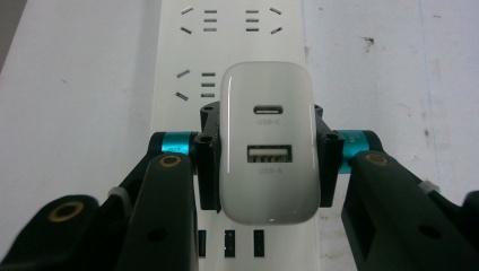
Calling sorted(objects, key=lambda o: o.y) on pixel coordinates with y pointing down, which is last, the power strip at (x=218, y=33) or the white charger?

The white charger.

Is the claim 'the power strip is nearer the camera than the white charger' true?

No.

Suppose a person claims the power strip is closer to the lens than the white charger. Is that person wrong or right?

Wrong.

